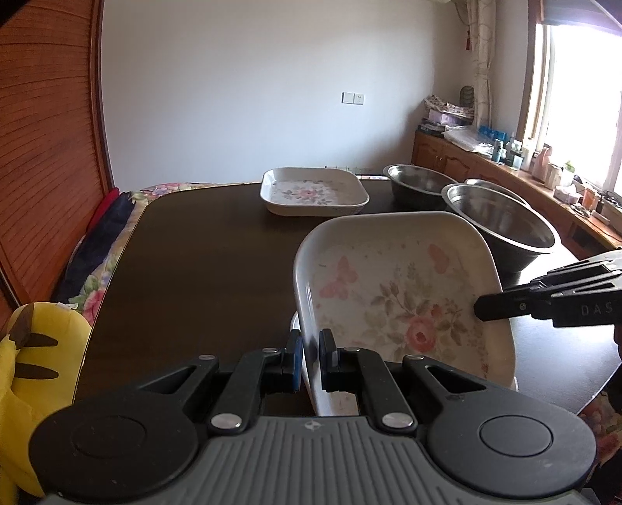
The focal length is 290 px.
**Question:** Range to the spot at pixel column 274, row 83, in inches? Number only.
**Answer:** 65.1

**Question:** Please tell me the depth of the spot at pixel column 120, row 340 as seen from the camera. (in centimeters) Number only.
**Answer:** 18.8

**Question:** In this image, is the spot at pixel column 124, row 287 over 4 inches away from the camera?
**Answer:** Yes.

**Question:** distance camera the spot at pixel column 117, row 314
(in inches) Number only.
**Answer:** 8.2

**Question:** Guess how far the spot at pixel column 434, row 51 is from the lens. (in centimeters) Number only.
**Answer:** 159.5

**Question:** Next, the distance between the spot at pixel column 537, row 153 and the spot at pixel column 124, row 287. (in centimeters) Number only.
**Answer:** 201.3

